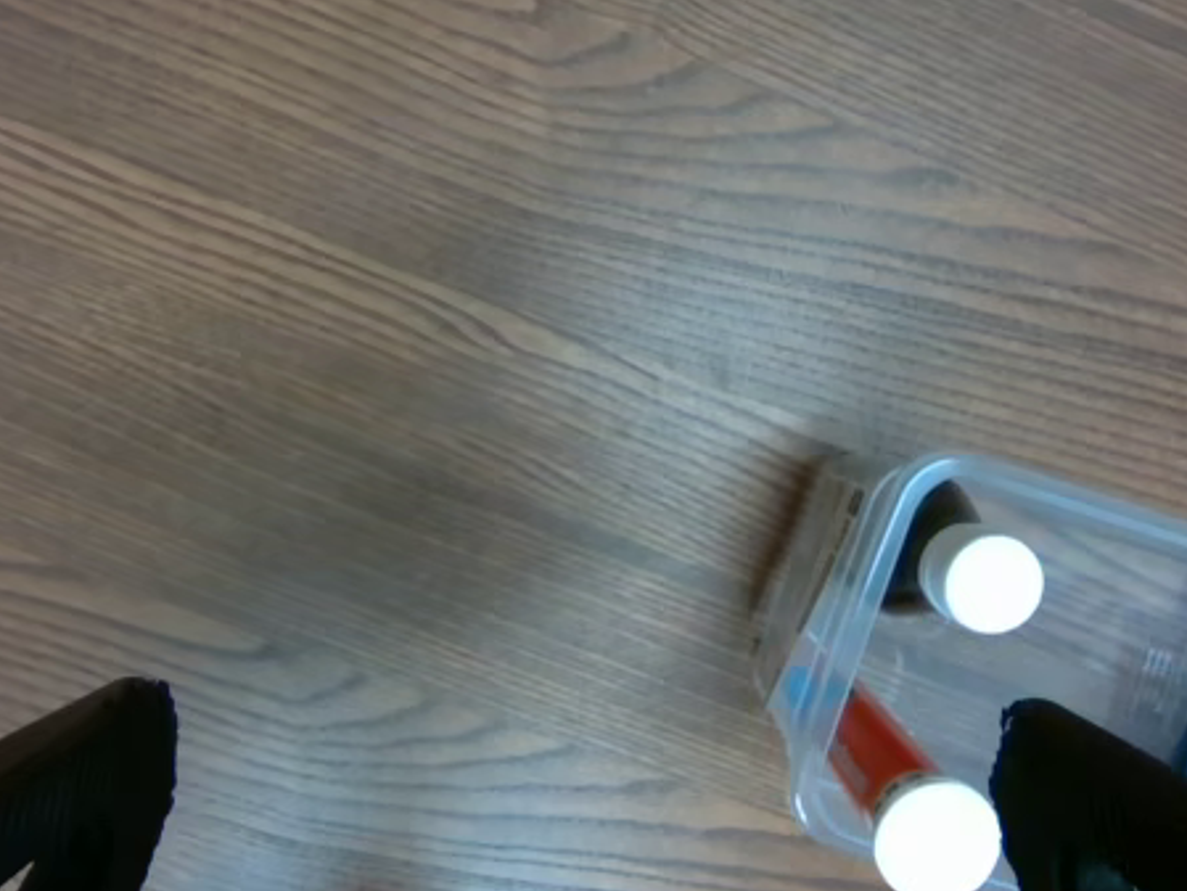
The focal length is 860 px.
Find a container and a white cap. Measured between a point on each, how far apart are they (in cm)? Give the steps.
Container: at (1116, 646), depth ≈ 37.7 cm
White cap: at (982, 569), depth ≈ 24.8 cm
Difference across the image ≈ 13.3 cm
Depth difference = 37.7 - 24.8 = 12.9 cm
Distance = sqrt(difference across the image^2 + depth difference^2) = sqrt(13.3^2 + 12.9^2) = 18.5 cm
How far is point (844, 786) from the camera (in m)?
0.265
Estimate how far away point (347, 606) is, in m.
0.353
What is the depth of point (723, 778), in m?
0.370
